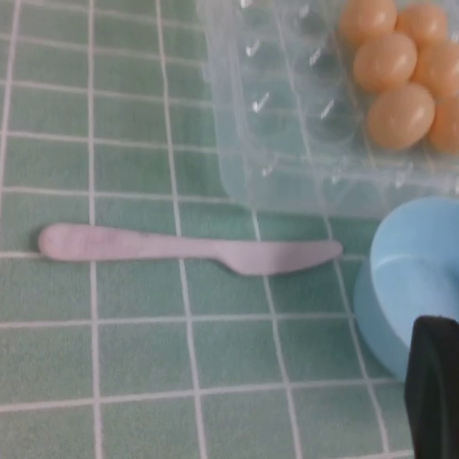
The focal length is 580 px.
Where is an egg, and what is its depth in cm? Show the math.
Location: (400, 117)
Edges: (375, 142), (427, 89)
Apparent size = √((427 − 375)² + (142 − 89)²) = 74 px
Real size ≈ 4.9 cm
Distance = focal length × real size ÷ apparent size = 580 × 4.9 ÷ 74 = 38.4 cm
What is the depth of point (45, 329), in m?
0.280
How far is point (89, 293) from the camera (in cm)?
29.5
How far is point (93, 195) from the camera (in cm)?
32.5
